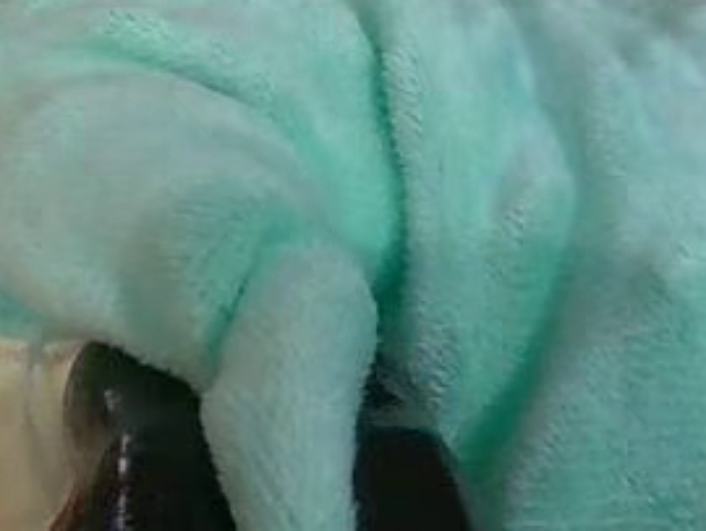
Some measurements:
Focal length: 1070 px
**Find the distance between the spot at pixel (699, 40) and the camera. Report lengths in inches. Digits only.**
6.2

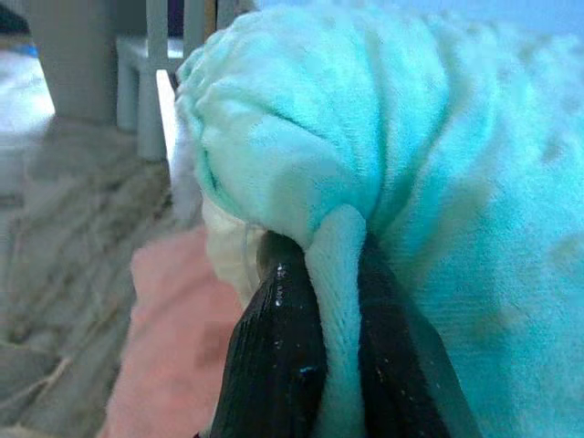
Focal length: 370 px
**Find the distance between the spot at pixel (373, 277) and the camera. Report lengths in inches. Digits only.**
2.6

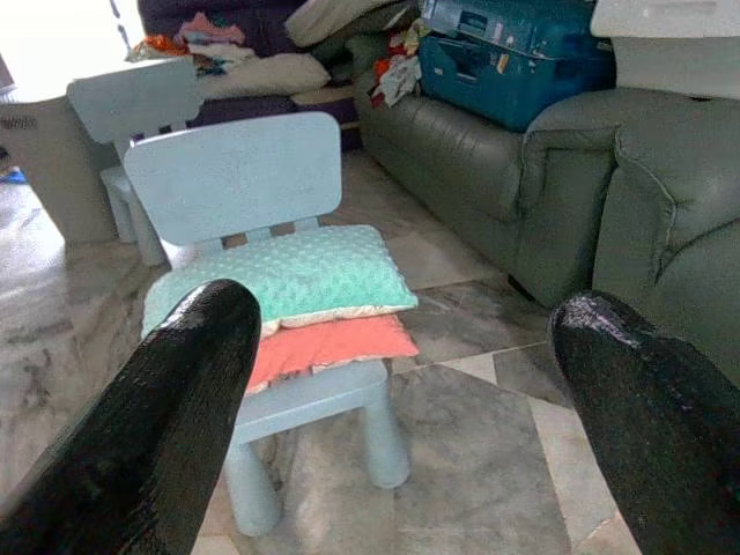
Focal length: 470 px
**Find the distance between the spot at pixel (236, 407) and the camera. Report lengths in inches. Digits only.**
3.7

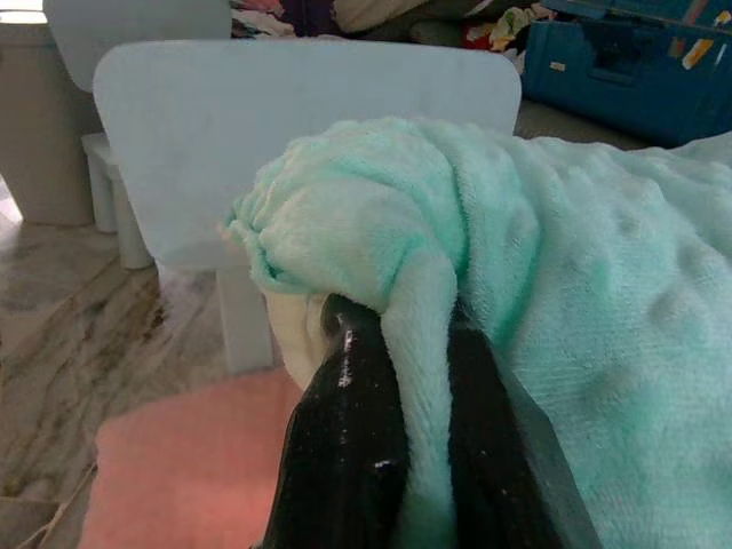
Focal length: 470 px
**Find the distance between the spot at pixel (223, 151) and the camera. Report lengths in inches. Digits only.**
16.2

